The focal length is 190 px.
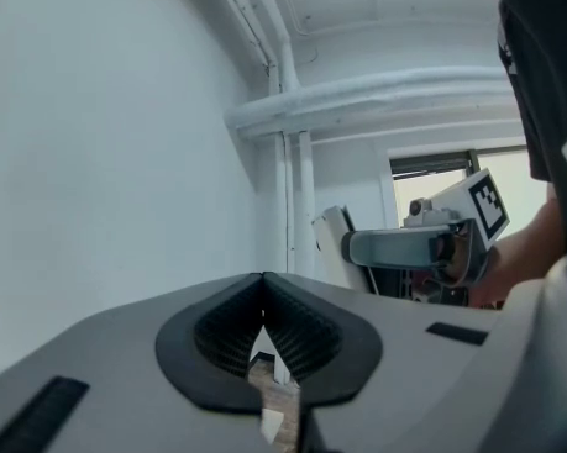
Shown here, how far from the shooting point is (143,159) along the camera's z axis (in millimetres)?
576

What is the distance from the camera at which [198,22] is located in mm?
669

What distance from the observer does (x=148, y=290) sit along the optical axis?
2.072 feet

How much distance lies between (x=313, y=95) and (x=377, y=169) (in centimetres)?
74.8

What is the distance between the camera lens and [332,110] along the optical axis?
1046 mm

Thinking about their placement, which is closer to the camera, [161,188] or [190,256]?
[161,188]

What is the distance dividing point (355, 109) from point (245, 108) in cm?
71.9

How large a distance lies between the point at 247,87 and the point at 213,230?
1.29 meters

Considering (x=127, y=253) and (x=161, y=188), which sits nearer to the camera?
(x=127, y=253)

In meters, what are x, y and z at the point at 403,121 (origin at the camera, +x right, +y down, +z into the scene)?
(0.975, -0.782, 1.203)

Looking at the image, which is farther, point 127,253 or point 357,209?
point 357,209

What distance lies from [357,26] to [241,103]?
1366 mm

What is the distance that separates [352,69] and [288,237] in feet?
4.68

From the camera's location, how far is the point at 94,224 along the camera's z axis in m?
0.42

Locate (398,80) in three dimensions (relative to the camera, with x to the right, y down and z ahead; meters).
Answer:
(0.668, -0.767, 0.758)

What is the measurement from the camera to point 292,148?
1.34 m

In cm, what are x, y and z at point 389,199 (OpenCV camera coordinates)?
(77.7, -17.5, 127.2)

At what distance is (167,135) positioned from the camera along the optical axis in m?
0.67

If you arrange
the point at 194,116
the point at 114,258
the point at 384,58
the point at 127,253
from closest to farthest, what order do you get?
1. the point at 114,258
2. the point at 127,253
3. the point at 194,116
4. the point at 384,58

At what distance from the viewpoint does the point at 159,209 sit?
0.68 metres

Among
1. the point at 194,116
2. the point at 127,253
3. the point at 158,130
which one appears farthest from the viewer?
the point at 194,116

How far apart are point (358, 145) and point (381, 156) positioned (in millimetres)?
193

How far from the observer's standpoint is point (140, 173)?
571mm
